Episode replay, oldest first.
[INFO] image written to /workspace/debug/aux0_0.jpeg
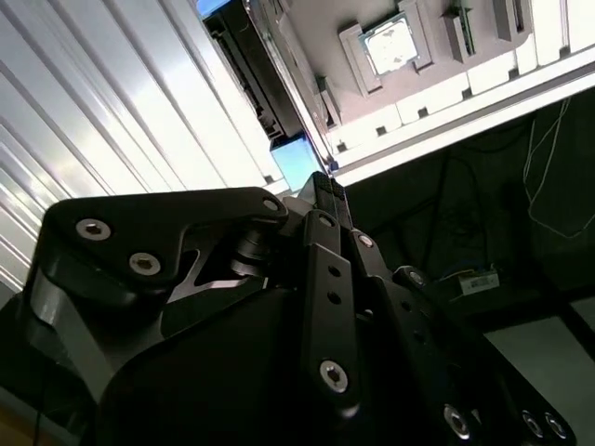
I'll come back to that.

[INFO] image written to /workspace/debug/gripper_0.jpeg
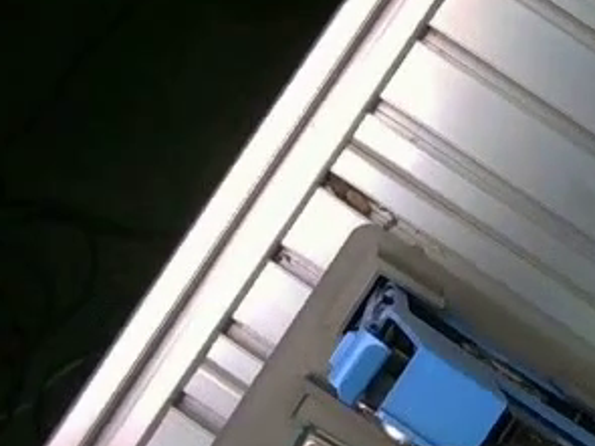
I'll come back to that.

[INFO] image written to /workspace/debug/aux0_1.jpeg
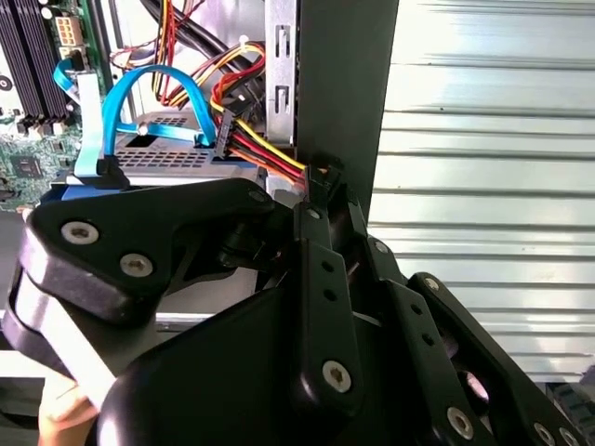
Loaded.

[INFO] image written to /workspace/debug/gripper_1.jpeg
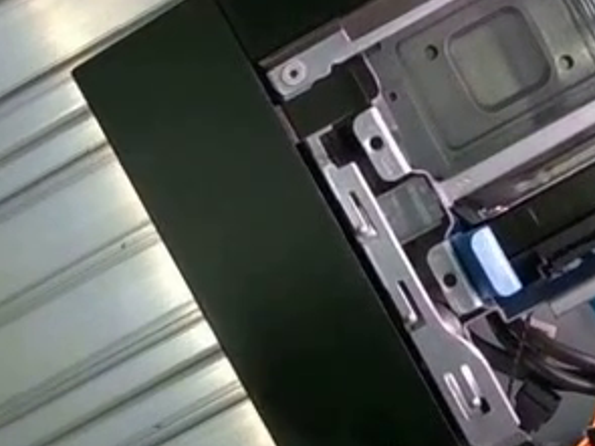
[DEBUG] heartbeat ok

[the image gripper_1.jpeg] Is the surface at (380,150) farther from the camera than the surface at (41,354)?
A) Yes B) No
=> B)
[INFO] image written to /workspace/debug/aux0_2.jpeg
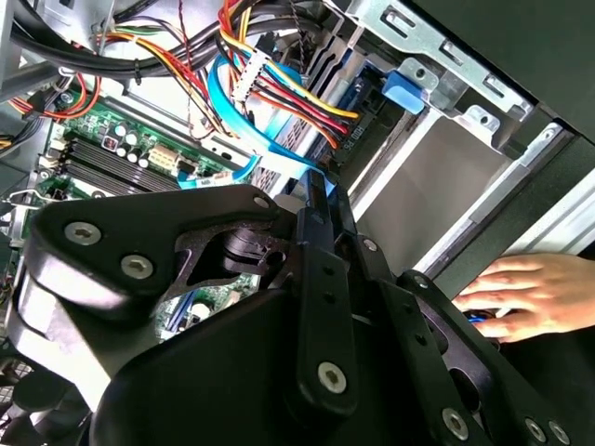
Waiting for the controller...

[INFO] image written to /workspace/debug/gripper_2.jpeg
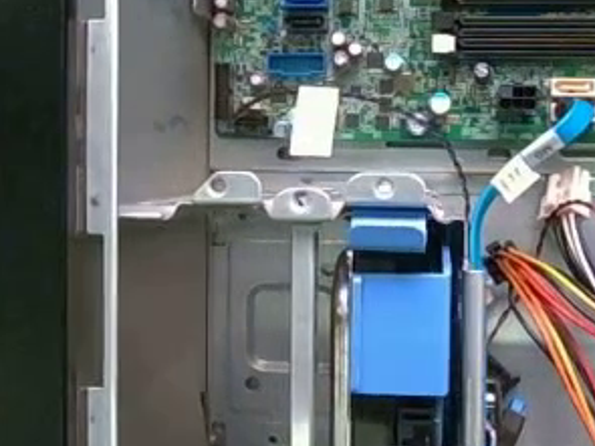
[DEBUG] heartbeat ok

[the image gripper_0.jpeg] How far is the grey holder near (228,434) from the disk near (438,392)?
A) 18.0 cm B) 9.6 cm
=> A)
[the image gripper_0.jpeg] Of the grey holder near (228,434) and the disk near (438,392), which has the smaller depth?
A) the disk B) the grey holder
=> A)
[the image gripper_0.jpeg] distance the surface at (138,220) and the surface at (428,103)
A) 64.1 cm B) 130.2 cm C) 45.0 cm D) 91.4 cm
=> D)
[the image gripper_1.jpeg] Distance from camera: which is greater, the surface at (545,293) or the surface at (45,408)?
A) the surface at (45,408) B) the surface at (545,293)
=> A)
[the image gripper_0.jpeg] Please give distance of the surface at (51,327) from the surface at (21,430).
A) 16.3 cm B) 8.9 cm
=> A)
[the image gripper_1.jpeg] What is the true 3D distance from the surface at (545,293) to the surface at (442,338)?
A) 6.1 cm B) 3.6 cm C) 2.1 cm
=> B)
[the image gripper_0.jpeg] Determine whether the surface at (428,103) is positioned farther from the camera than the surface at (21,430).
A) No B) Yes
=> A)
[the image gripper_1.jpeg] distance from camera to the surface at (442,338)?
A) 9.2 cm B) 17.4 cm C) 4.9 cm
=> B)
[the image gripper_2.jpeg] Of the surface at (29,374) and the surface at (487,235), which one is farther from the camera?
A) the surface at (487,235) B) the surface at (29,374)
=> A)
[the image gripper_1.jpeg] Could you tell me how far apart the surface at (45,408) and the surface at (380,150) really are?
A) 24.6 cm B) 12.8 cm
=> A)
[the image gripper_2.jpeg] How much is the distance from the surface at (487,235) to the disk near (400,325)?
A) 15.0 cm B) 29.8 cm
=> A)
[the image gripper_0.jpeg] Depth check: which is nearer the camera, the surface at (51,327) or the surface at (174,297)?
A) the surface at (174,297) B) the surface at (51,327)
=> A)
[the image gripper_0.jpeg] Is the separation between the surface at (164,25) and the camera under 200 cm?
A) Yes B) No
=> A)
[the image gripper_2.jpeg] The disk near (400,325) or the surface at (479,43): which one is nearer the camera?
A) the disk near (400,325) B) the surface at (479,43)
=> A)
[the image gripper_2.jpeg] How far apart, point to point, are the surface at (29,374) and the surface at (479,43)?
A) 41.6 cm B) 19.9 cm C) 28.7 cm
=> B)
